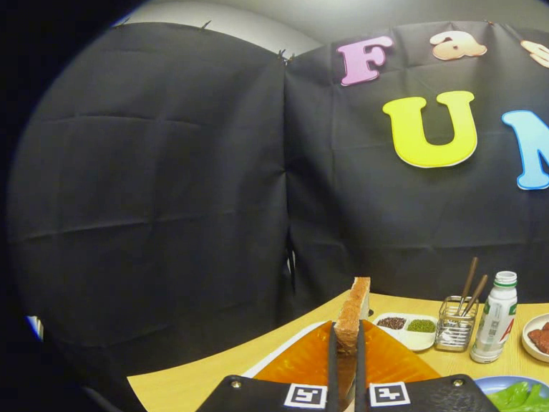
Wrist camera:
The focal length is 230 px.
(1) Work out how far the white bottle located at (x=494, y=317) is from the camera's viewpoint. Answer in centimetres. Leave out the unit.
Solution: 19.4
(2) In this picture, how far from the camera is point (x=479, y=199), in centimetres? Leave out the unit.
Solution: 48.5
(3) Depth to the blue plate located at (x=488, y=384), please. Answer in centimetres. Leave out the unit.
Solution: 11.7
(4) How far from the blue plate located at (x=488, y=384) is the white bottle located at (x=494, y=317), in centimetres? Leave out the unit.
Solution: 13.1
